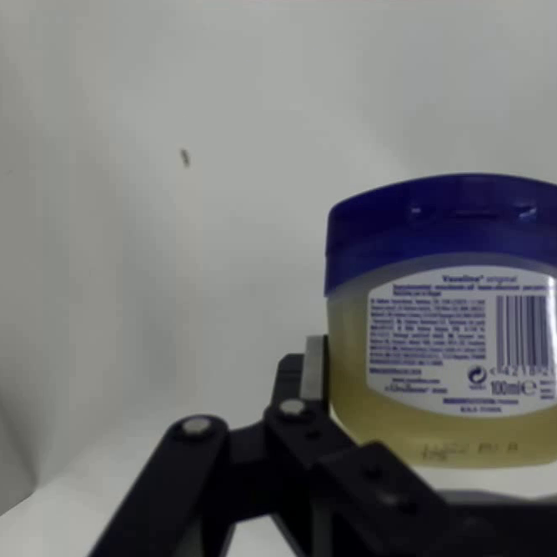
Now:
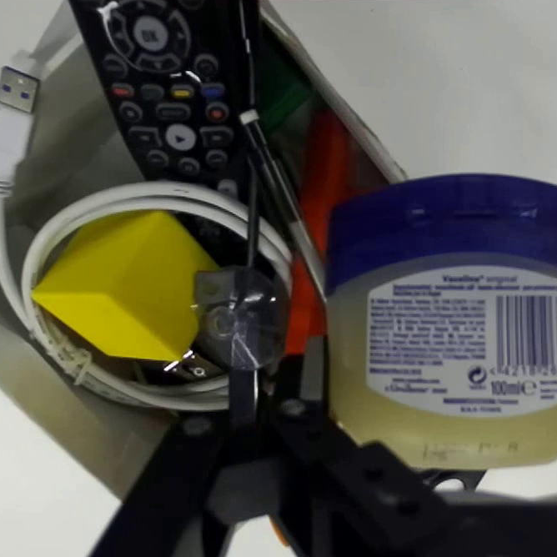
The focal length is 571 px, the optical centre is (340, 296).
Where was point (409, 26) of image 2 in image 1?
[43, 203]
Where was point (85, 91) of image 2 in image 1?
out of view
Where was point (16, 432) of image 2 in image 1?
out of view
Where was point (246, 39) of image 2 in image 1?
out of view
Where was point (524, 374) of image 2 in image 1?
moved
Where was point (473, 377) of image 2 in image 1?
moved
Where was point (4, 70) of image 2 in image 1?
out of view
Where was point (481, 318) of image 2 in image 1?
moved
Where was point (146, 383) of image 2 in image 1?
out of view
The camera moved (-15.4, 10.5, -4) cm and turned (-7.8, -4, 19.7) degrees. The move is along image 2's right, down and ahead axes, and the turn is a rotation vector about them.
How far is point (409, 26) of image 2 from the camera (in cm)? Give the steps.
Same point in image 1: (43, 203)
Lens distortion: small
Corrected for the turn = (43, 203) rotated by (7.8, 4, -19.7) degrees = (60, 226)
Disparity in x = 60 - 409 = -349 px
Pixels from centre = 60 - 340 = -280 px
Depth = (focal length * move right - pixels from centre * move ahead) / disparity = (571 * (-15.4) - (-280) * (-4)) / (-349) = (-8793.4 - 1120) / (-349) = -9913.4 / (-349) = 28.4 cm
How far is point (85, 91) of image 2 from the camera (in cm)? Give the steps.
Same point in image 1: out of view, so can't triangulate
Depth ~ 23.5 cm
